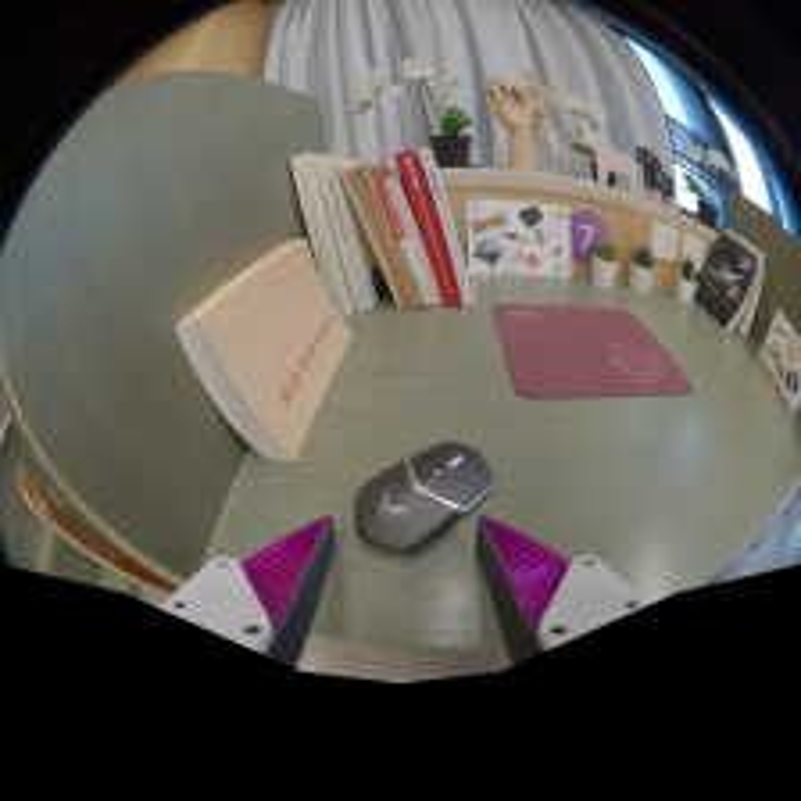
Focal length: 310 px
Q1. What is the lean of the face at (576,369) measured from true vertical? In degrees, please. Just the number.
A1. 89

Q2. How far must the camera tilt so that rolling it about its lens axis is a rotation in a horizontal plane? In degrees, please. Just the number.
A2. 49

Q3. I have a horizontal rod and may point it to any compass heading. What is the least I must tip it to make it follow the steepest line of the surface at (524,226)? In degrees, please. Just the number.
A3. 81

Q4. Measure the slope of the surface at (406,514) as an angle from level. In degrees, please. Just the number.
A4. 17

